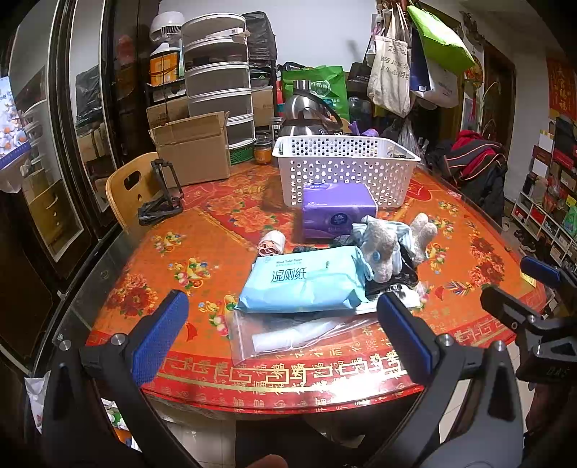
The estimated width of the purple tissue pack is 12.0 cm.
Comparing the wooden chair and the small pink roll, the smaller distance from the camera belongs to the small pink roll.
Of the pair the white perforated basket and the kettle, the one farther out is the kettle.
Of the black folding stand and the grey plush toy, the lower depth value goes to the grey plush toy.
